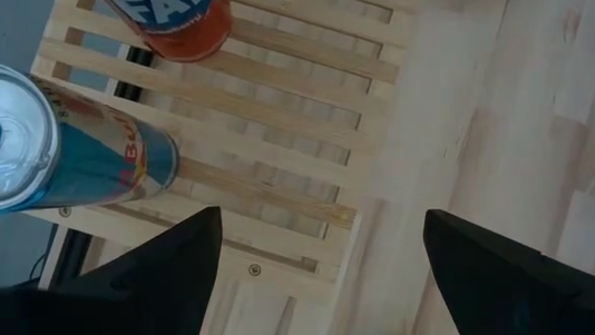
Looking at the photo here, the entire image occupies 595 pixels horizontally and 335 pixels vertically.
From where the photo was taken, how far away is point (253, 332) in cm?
41.2

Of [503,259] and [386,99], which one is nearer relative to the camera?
[503,259]

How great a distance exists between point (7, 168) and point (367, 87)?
211 mm

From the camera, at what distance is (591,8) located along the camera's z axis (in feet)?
1.416

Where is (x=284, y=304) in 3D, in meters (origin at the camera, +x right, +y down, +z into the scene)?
(-0.015, 0.157, 0.414)

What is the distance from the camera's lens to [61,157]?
0.124 meters

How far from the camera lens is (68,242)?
0.400 meters

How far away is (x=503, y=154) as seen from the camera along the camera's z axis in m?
0.423

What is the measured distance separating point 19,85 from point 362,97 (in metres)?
0.195

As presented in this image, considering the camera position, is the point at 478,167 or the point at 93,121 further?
the point at 478,167

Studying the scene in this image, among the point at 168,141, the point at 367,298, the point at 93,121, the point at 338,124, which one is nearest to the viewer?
the point at 93,121

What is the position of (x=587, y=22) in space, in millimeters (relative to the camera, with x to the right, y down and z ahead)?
(353, -176, 431)

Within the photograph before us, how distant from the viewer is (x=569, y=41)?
43.0 centimetres

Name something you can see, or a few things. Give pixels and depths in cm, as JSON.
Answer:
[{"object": "blue-and-silver can", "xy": [41, 140], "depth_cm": 12.0}]

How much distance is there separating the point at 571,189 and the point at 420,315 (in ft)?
0.764

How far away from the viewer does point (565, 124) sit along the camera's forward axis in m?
0.425

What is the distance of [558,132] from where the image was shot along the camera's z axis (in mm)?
424

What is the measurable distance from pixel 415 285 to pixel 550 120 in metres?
0.255
